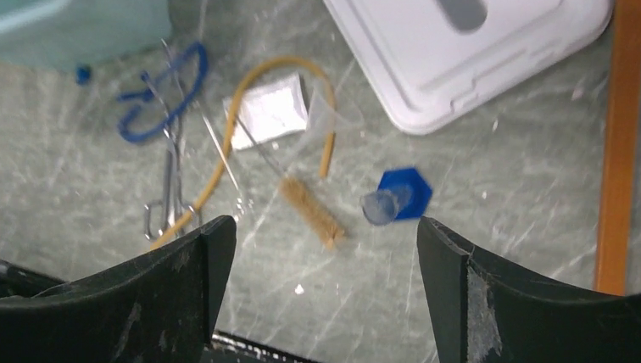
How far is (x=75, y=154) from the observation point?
493 mm

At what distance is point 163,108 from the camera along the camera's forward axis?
0.450 metres

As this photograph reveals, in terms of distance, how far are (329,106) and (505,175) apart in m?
0.189

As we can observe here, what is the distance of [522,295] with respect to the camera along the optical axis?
0.212 feet

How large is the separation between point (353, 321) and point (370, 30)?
30.0 centimetres

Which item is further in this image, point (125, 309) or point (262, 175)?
point (262, 175)

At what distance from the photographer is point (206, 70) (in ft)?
1.404

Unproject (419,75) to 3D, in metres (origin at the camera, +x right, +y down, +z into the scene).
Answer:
(0.095, -0.102, 0.348)

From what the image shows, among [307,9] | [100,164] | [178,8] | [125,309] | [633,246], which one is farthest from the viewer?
[100,164]

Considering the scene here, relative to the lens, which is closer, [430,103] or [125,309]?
[125,309]

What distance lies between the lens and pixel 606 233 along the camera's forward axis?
11.76 inches

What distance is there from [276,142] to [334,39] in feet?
0.414

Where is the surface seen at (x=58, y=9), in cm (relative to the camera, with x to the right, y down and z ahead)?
(-21.2, -13.9, 30.5)

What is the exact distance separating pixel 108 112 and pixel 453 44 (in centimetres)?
41.8

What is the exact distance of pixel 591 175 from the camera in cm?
31.8

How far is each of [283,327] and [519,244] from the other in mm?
261

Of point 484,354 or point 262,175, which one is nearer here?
point 484,354

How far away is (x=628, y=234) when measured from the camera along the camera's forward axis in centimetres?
30.9

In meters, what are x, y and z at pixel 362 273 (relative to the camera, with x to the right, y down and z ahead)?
(0.044, 0.096, 0.383)

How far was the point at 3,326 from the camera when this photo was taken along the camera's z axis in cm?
5.0

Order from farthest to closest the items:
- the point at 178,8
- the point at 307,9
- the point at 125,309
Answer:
1. the point at 178,8
2. the point at 307,9
3. the point at 125,309

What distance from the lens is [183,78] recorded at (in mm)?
442

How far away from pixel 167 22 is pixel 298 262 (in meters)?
0.311
